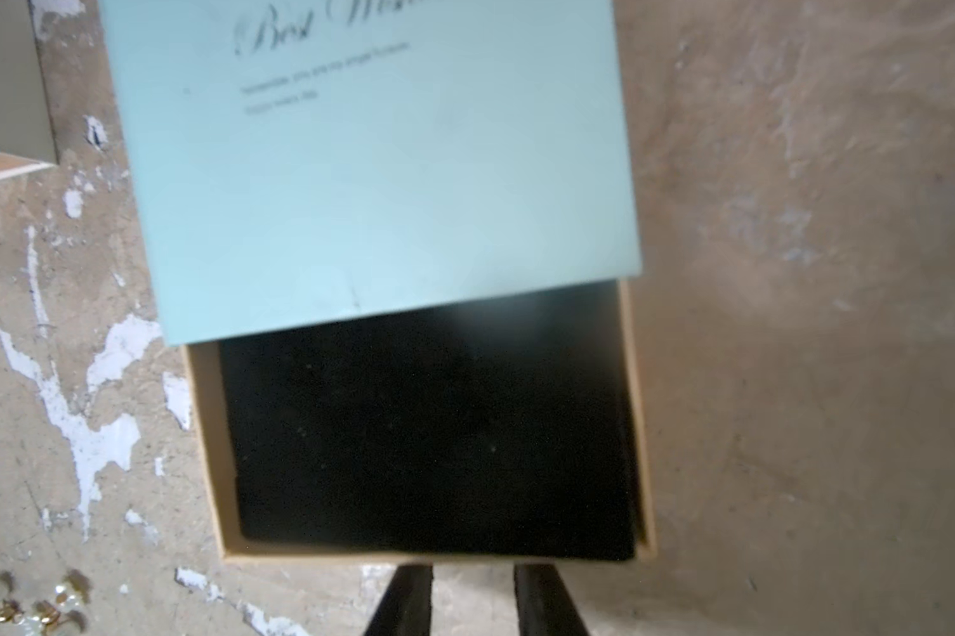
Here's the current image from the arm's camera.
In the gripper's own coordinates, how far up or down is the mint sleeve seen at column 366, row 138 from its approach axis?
up 8.1 centimeters
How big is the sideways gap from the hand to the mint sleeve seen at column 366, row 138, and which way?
left 1.9 centimeters
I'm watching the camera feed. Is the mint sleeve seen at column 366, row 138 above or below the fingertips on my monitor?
above
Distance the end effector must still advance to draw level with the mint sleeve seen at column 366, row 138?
1.7 centimeters
